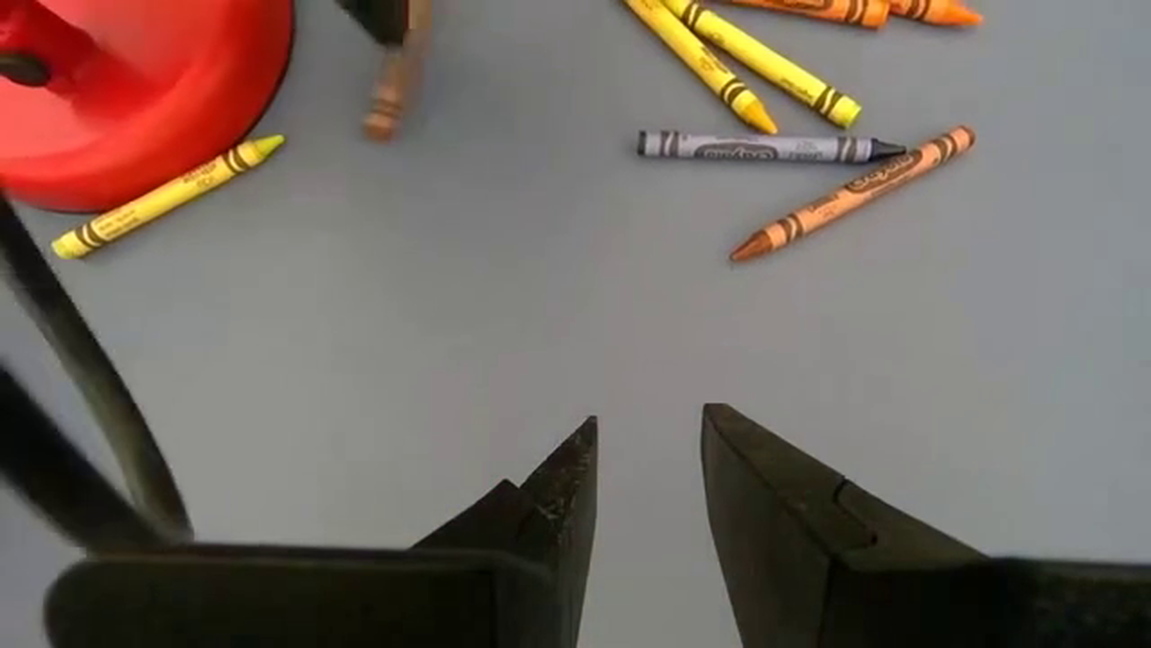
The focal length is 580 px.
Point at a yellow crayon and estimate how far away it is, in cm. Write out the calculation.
Position in the image: (130, 216)
Edge pixels: (57, 253), (284, 138)
Apparent size = √((284 − 57)² + (253 − 138)²) = 254 px
Physical size ≈ 9.2 cm
Distance = focal length × physical size / apparent size = 580 × 9.2 / 254 = 21.0 cm
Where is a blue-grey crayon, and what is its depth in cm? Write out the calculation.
Position in the image: (660, 143)
Edge pixels: (639, 144), (905, 152)
Apparent size = √((905 − 639)² + (152 − 144)²) = 266 px
Physical size ≈ 9.1 cm
Distance = focal length × physical size / apparent size = 580 × 9.1 / 266 = 19.8 cm
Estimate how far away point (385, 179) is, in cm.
21.7
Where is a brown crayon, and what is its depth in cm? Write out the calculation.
Position in the image: (954, 143)
Edge pixels: (731, 258), (974, 132)
Apparent size = √((974 − 731)² + (258 − 132)²) = 274 px
Physical size ≈ 9.2 cm
Distance = focal length × physical size / apparent size = 580 × 9.2 / 274 = 19.5 cm
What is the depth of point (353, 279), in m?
0.208
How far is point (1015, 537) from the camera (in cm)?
17.1
